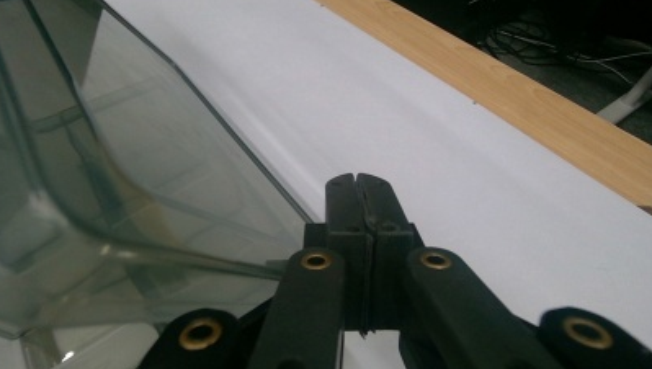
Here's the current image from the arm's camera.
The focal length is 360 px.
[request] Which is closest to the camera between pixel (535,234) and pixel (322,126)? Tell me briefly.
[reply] Pretty sure it's pixel (535,234).
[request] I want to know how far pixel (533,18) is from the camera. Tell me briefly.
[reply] 166.6 cm, roughly.
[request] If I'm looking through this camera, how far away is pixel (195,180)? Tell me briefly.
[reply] Roughly 22.0 cm from the viewpoint.
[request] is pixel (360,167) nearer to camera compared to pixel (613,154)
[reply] yes
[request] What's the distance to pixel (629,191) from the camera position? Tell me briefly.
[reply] It's 26.5 cm away.
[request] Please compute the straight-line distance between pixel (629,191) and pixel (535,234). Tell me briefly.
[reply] Just about 11.3 cm.
